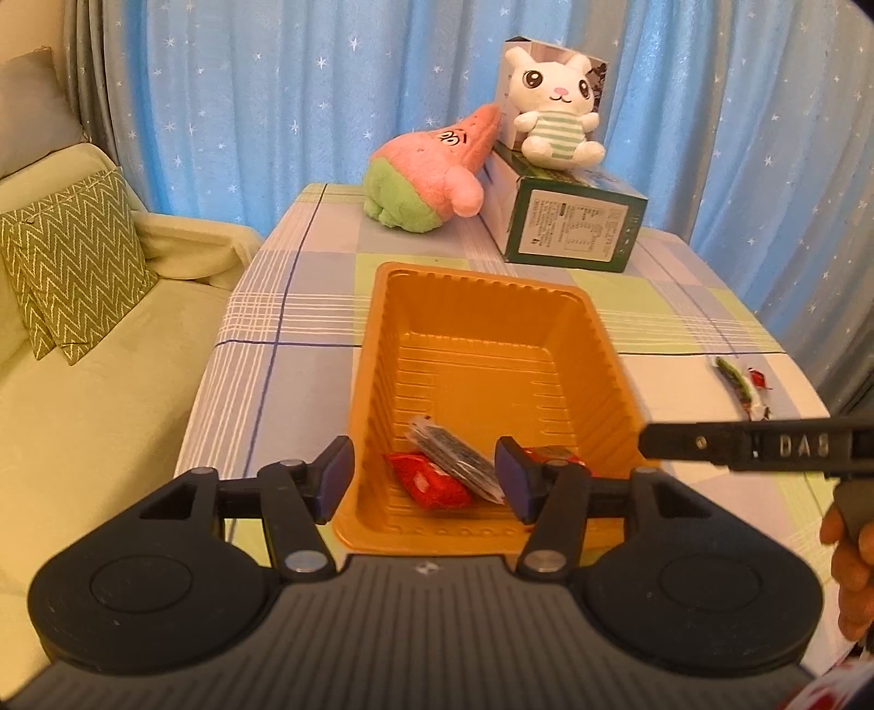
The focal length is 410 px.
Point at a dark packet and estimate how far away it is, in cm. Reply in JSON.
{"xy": [456, 457], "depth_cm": 27.2}
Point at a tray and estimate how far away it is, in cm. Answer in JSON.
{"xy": [480, 295], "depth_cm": 39.7}
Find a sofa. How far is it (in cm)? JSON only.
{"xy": [81, 382], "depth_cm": 68.1}
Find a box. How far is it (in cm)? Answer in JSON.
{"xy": [567, 230], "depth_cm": 52.5}
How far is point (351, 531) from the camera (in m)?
0.196
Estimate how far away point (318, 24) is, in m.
0.655
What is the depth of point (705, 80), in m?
0.549
